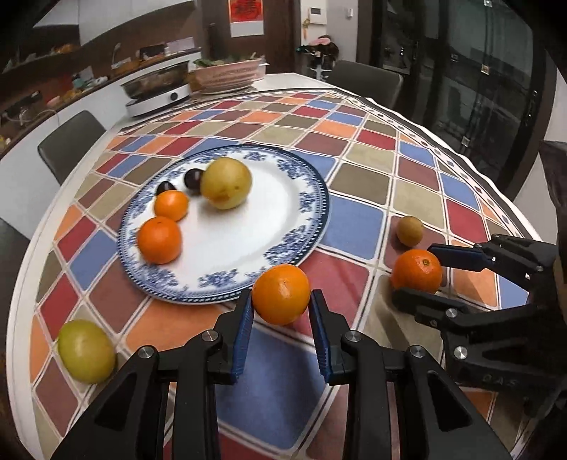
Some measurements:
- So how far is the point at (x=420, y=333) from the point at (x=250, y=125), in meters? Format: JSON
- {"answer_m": 0.390}
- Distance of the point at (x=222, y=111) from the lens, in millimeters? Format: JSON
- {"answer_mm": 432}
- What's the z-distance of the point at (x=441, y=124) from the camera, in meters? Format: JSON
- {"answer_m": 0.946}
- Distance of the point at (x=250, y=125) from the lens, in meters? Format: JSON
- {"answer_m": 0.352}
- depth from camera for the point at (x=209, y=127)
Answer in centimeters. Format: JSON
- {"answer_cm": 36.3}
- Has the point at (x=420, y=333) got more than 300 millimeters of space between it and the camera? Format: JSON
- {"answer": false}
